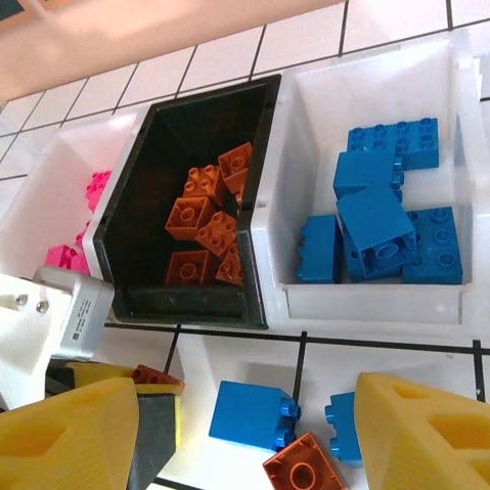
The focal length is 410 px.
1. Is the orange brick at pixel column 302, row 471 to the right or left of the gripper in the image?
right
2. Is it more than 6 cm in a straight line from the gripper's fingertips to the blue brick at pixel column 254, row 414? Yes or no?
yes
